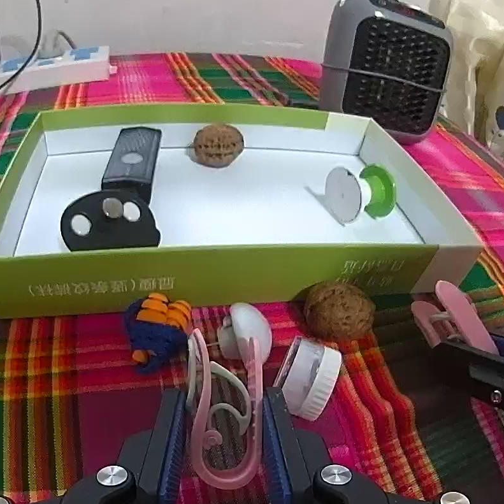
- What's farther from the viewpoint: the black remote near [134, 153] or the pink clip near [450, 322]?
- The black remote is further away.
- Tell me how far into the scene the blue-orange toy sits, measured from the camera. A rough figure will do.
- I'd say 14 centimetres.
